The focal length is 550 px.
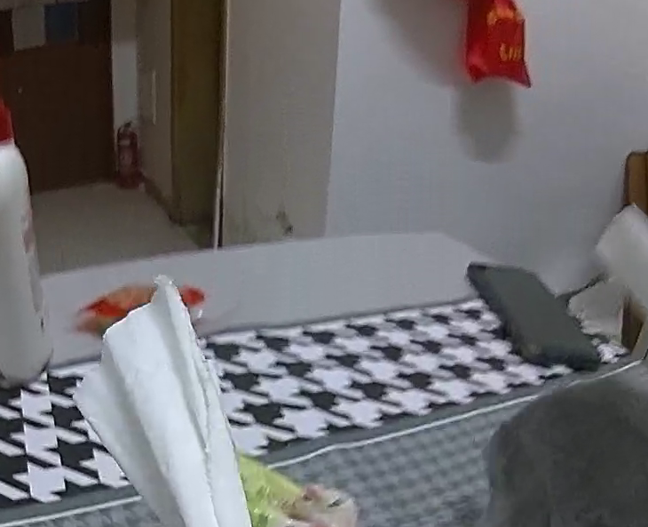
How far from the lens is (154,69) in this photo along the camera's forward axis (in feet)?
9.754

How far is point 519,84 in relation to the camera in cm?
157.7

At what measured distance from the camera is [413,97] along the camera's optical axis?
1.428 m

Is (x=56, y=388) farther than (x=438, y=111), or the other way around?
(x=438, y=111)

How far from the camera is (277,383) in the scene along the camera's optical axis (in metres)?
0.327

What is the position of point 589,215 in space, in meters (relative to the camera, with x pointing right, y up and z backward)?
(1.036, 0.242, -1.967)

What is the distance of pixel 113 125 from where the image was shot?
354.6 cm

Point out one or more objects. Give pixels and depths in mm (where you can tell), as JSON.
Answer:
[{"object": "houndstooth table cloth", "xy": [385, 366], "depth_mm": 361}, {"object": "grey cloth", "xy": [579, 494]}, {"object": "folded white paper towel", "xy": [174, 403], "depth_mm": 127}, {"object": "white pump bottle", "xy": [3, 235], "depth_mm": 267}, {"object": "red packet", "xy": [126, 304]}]

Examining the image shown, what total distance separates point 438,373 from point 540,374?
0.283 feet

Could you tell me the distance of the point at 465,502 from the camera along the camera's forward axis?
0.251m

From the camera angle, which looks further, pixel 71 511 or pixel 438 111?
pixel 438 111

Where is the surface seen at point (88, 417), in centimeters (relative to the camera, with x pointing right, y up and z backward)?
(-6.1, -3.8, -12.8)

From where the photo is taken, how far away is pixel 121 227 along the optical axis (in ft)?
9.293

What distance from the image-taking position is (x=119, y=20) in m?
3.301

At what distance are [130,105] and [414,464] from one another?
374.9cm

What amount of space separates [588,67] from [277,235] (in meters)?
1.265

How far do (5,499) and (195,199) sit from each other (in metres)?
2.714

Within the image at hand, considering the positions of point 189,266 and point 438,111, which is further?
point 438,111
